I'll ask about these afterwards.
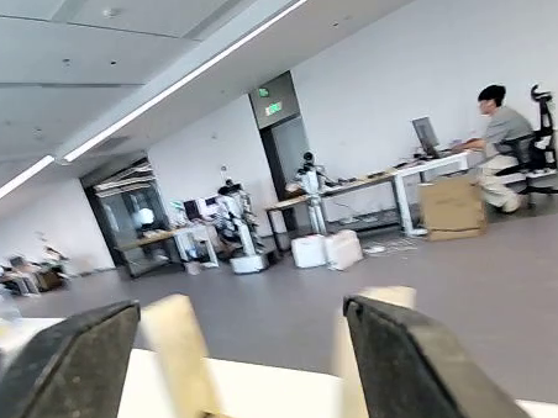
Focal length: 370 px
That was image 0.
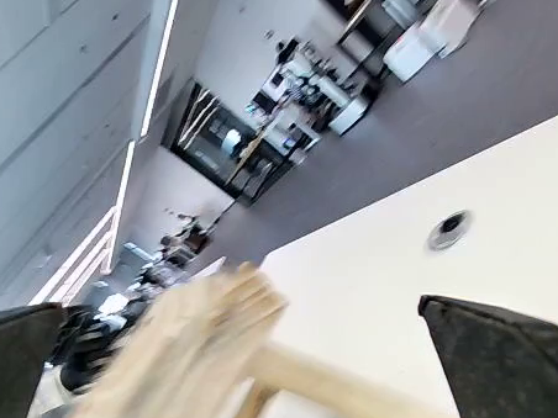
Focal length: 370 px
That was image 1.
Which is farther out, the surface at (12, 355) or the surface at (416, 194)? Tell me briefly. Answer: Looks like the surface at (416, 194).
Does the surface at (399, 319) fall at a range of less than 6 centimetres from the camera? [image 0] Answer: nope
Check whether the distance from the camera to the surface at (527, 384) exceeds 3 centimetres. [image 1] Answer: yep
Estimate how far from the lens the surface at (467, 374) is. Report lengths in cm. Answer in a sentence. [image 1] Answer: I'd estimate 7.9 centimetres.
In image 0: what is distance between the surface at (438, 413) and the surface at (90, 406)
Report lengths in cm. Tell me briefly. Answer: About 6.2 centimetres, straight-line.
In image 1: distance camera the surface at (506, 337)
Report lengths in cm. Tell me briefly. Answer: About 6.8 centimetres from the camera.
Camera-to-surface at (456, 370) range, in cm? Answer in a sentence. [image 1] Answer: The depth is 8.3 centimetres.
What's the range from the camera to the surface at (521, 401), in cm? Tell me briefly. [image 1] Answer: 6.4 centimetres or so.
